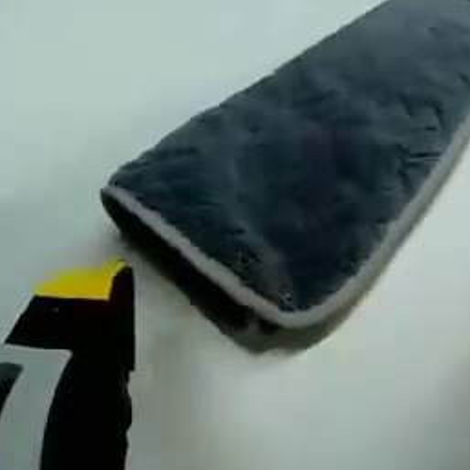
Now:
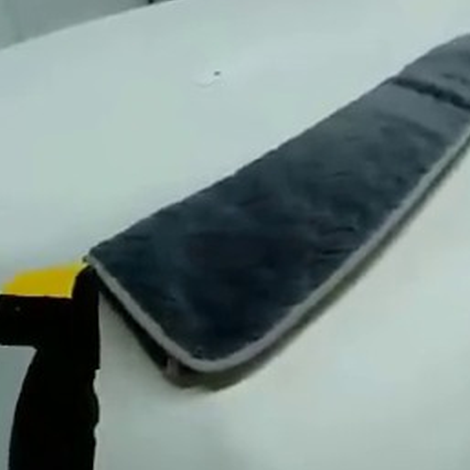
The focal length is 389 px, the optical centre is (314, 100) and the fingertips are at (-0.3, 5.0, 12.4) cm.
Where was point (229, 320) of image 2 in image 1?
[316, 251]
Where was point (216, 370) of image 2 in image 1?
[312, 322]
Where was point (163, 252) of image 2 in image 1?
[213, 170]
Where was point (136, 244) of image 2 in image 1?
[175, 161]
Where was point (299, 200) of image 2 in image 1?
[363, 99]
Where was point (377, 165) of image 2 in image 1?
[436, 64]
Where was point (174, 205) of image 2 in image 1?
[211, 111]
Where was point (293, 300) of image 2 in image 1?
[388, 216]
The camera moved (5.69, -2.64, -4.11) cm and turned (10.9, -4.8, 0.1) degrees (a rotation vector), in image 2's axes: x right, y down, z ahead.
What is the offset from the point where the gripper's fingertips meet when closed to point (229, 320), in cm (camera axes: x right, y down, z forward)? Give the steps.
In image 1: (316, 251)
Lens distortion: too large to triangulate
Depth by eye ~ 17.3 cm
Right of the camera ~ -4.4 cm
Down from the camera ~ 11.3 cm
Offset = (right, down, depth) - fingertips = (-4.4, 11.3, 17.3) - (-0.3, 5.0, 12.4) = (-4.1, 6.3, 4.9) cm
Between the fingers? no
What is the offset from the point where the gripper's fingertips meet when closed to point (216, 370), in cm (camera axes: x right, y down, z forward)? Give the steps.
In image 1: (312, 322)
Lens distortion: too large to triangulate
Depth by eye ~ 15.1 cm
Right of the camera ~ -4.8 cm
Down from the camera ~ 13.1 cm
Offset = (right, down, depth) - fingertips = (-4.8, 13.1, 15.1) - (-0.3, 5.0, 12.4) = (-4.5, 8.1, 2.7) cm
Between the fingers? no
